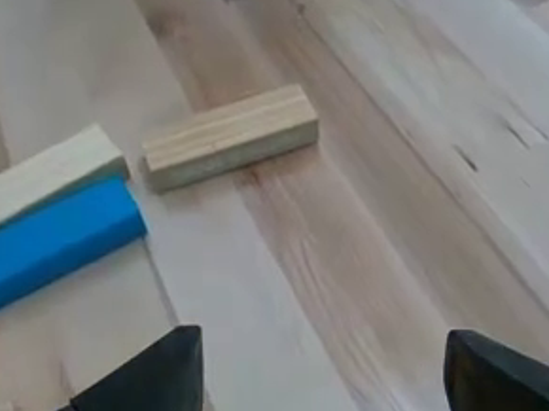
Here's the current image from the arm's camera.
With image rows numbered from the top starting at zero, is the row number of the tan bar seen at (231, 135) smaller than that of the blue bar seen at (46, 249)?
Yes
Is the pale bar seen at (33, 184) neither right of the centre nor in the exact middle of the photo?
Yes
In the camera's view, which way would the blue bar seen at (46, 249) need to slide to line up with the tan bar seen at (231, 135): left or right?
Right
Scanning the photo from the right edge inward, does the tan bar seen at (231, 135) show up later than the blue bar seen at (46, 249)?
No
